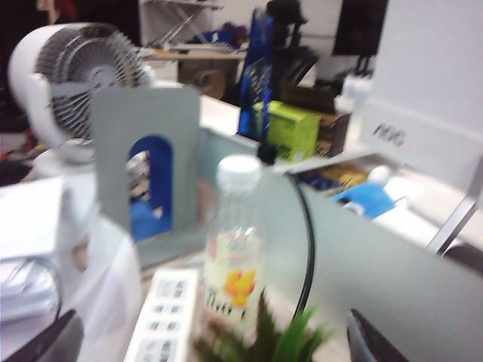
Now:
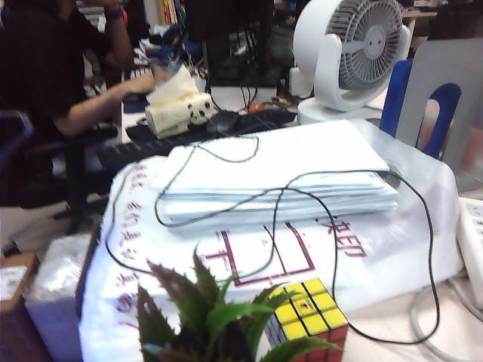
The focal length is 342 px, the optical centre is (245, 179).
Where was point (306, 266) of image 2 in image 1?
out of view
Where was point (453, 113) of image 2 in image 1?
[172, 166]
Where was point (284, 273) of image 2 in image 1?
out of view
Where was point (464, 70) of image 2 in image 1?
[166, 121]
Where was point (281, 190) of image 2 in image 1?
out of view
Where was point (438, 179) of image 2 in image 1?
[114, 257]
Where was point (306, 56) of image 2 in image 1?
[20, 98]
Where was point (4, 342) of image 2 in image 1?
out of view
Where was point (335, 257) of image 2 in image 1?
out of view
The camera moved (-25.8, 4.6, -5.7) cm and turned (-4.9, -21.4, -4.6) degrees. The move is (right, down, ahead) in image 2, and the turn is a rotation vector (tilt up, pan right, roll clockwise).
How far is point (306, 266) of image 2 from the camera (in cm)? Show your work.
In image 1: out of view, so can't triangulate
Depth by eye ~ 39.8 cm
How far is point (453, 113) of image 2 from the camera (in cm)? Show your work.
In image 1: (172, 166)
Lens distortion: small
Without the rotation = (172, 166) rotated by (4.9, 21.4, 4.6) degrees = (304, 136)
Shift in x = 304 - 453 = -149 px
Pixels from centre = 304 - 245 = 59 px
Depth = (focal length * move right - pixels from centre * move ahead) / shift = (342 * (-25.8) - 59 * (-5.7)) / (-149) = (-8823.6 - (-336.3)) / (-149) = -8487.3 / (-149) = 57.0 cm
